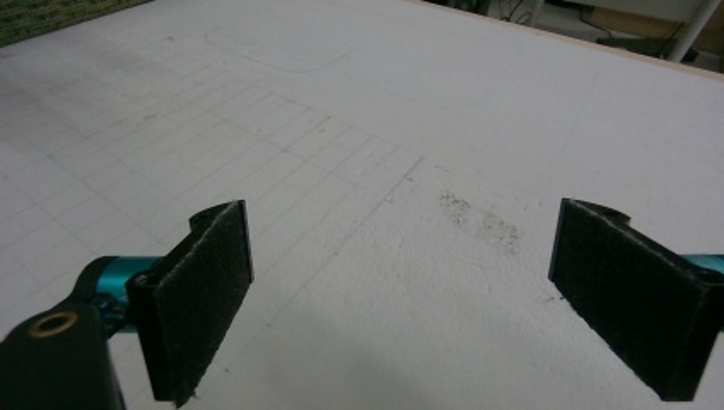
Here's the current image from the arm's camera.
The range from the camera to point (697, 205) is 21.9 centimetres.
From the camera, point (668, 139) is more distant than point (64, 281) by 9.3 centimetres.
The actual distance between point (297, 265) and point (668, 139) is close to 27.8 centimetres.
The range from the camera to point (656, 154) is 25.3 centimetres.
